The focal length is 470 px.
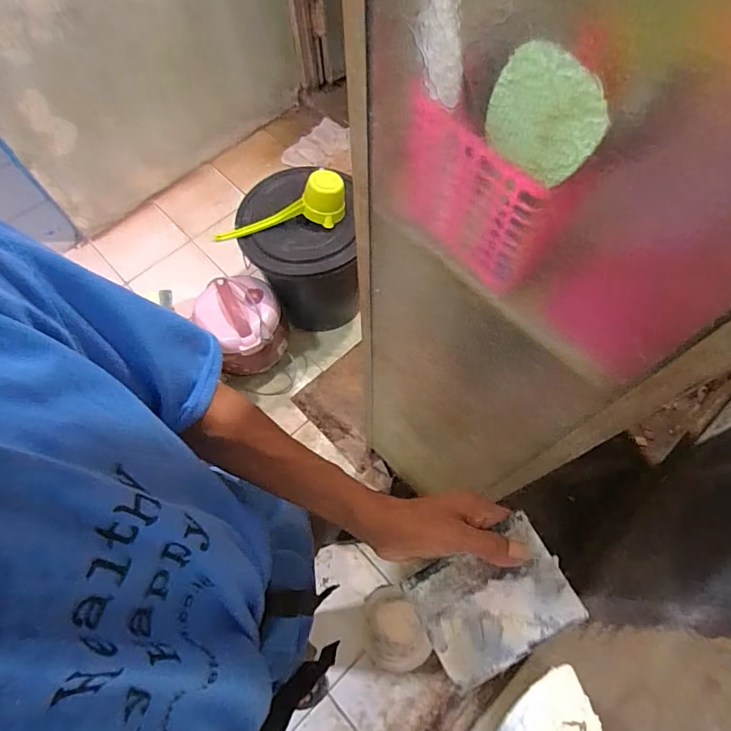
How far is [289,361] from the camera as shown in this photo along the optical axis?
5.558ft

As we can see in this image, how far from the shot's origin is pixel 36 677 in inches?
7.52

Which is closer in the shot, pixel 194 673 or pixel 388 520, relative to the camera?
pixel 194 673

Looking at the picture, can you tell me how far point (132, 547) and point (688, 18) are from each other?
38.8cm

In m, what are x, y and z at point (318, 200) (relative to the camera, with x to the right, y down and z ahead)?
(-0.136, -0.480, 1.366)

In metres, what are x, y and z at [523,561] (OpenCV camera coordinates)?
(0.127, 0.158, 0.378)

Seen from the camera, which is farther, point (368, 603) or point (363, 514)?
point (368, 603)

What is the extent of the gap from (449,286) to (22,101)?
1.811 m

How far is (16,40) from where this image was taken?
142.9 centimetres

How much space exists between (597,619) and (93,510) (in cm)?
101.3

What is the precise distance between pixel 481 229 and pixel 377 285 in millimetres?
235

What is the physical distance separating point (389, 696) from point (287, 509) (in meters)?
1.064

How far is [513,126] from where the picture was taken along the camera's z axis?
11.39 inches

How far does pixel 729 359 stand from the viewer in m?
0.279

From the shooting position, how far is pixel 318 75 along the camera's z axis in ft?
7.619

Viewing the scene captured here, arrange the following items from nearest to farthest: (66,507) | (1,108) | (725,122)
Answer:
(66,507) → (725,122) → (1,108)

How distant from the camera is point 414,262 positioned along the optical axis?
48.9 cm

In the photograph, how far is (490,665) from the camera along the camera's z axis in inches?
14.43

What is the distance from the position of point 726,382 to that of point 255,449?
4.677 ft

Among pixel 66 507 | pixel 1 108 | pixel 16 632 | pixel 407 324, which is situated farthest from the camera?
pixel 1 108

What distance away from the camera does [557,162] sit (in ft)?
0.923

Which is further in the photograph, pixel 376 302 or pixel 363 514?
pixel 376 302

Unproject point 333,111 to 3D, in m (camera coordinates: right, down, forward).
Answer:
(-0.156, -1.251, 2.315)
